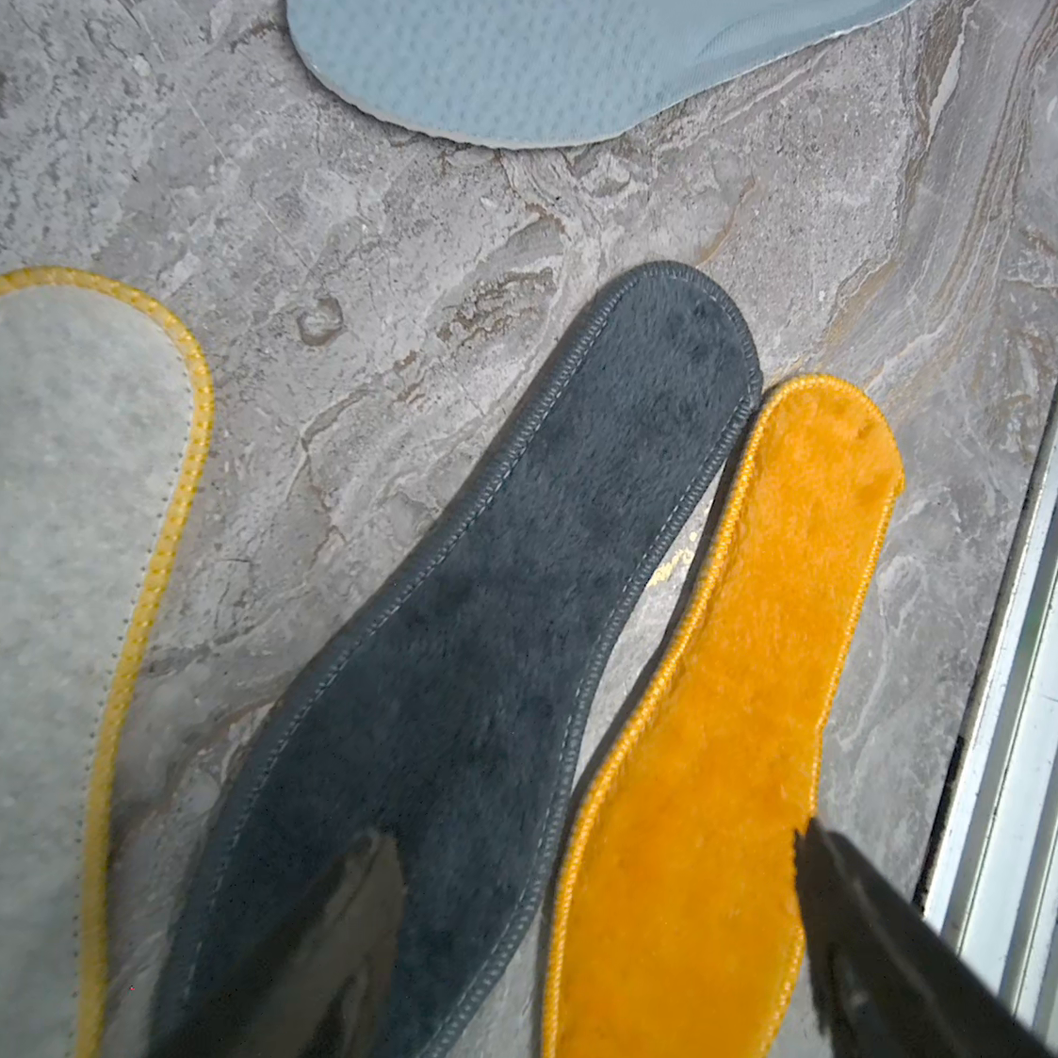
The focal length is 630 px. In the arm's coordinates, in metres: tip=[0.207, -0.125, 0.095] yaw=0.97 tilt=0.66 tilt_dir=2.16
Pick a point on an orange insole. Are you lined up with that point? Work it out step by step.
Orange insole: pixel (676, 950)
Spot straight below the gripper: (518, 750)
Error right in the picture ≈ 0.047 m
Error up in the picture ≈ -0.055 m
Picture right, in the arm's axes = (cos(yaw), sin(yaw)) = (cos(0.97), sin(0.97)) = (0.565, 0.825)
Picture up, in the arm's axes = (-sin(yaw), cos(yaw)) = (-0.825, 0.565)
Move = error right × picture right + error up × picture up = 0.047 × (0.565, 0.825) + (-0.055) × (-0.825, 0.565) = (0.072, 0.008) m
Target = tip + move = (0.207, -0.125) + (0.072, 0.008) = (0.279, -0.117) m
Distance to move = √(0.072² + 0.008²) = 0.072 m
Lined up (within 0.02 m)? 0.072 ≥ 0.02, so no
